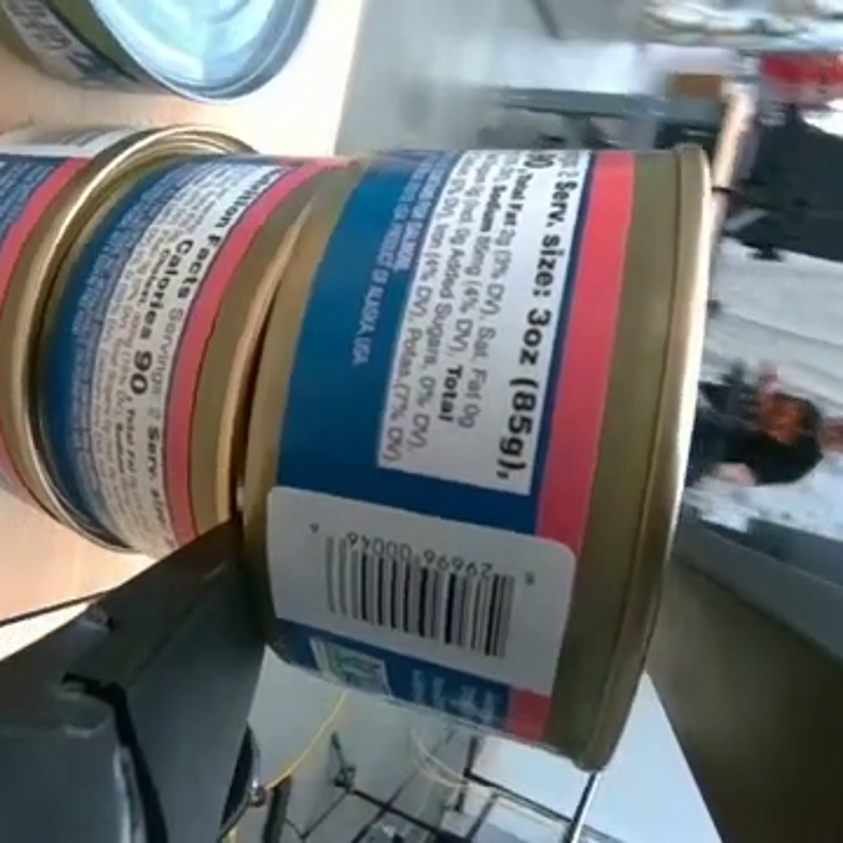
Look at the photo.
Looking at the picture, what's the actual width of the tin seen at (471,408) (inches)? 2.0in
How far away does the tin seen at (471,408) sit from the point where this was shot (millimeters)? 85mm
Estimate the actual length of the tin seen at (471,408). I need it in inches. 2.9in
